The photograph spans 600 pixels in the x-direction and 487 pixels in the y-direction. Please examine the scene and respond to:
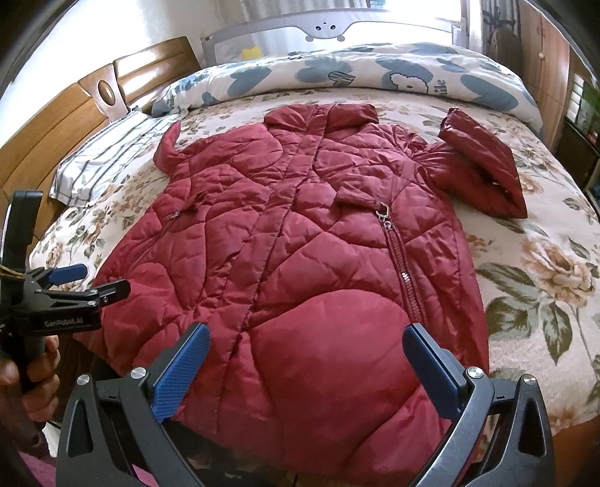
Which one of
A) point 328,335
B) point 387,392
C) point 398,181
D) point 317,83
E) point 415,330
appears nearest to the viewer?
point 415,330

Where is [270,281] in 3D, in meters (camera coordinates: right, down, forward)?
(-0.029, 0.021, 0.197)

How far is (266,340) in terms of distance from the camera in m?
0.16

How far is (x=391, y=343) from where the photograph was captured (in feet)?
0.49

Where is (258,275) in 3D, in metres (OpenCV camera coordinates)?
(-0.040, 0.017, 0.199)

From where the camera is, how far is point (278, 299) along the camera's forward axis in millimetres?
188

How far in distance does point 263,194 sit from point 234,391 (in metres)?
0.19

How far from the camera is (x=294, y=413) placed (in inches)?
5.11

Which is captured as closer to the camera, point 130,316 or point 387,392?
point 387,392

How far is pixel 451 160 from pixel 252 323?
29.9cm

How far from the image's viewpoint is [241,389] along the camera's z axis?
0.476ft

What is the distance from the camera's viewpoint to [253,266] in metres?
0.20

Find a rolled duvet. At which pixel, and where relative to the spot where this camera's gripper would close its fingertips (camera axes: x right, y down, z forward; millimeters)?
(375, 71), offset (205, -572, 355)

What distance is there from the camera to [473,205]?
0.24 m

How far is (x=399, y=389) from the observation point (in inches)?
5.03

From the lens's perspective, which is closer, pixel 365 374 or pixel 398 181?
pixel 365 374

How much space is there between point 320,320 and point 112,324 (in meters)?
0.22

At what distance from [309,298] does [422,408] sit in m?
0.12
